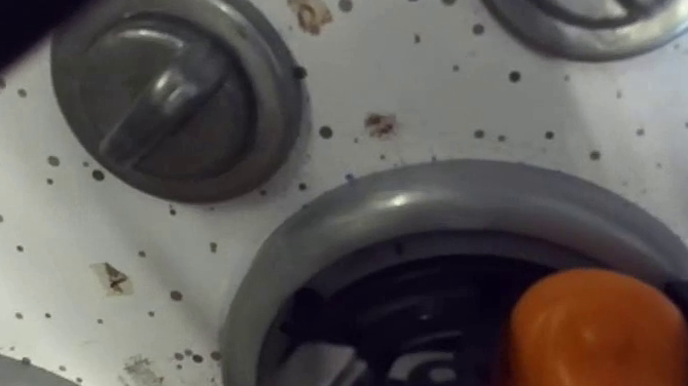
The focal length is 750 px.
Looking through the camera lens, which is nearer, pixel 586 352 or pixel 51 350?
pixel 586 352

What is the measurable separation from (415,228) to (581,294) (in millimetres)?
42

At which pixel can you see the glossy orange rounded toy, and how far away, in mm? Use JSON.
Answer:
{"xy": [599, 339], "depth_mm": 135}

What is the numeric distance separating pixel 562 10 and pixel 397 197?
0.053 m

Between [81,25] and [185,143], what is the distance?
31 millimetres

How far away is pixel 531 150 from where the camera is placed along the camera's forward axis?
16.2 cm

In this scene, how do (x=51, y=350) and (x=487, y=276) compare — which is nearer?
(x=487, y=276)

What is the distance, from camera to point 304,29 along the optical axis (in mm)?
163

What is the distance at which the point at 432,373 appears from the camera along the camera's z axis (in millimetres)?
123

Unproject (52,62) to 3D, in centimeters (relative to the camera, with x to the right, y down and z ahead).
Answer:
(-6.1, -2.8, 17.8)

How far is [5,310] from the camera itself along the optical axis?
0.730ft

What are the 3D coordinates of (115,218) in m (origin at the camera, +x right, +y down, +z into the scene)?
(-0.055, 0.007, 0.199)

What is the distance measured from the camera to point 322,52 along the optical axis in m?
0.164

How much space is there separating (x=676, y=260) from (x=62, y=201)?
148 millimetres

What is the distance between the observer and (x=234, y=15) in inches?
6.35

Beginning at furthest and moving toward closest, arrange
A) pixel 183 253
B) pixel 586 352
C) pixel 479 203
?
1. pixel 183 253
2. pixel 479 203
3. pixel 586 352

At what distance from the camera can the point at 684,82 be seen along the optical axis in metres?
0.146

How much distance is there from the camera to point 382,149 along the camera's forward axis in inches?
6.75
